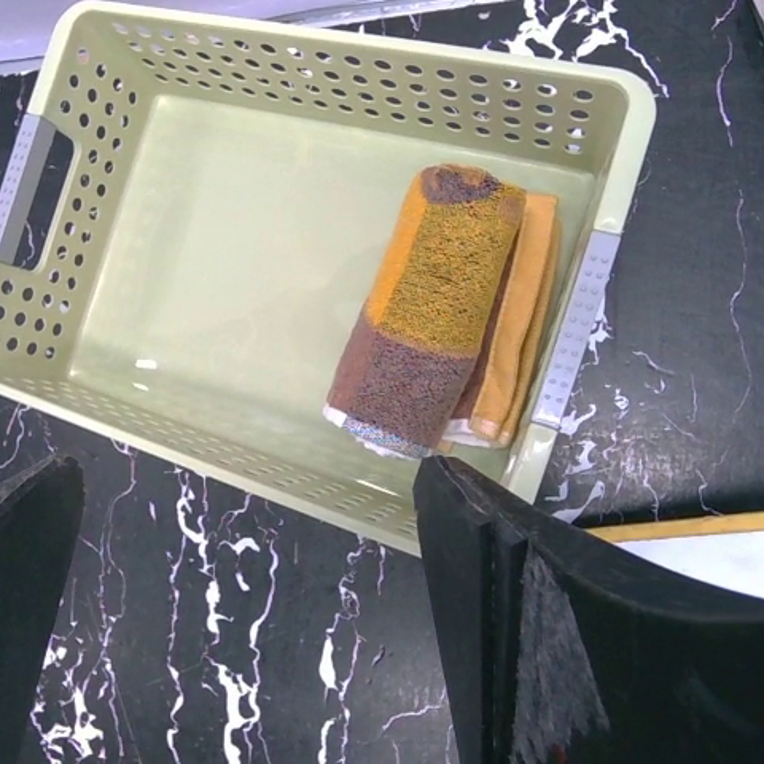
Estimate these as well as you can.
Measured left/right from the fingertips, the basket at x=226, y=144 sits 22mm left.
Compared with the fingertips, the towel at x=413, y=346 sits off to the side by 67mm right.
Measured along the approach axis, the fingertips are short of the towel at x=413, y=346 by 126mm.
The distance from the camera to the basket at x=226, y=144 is 414mm.
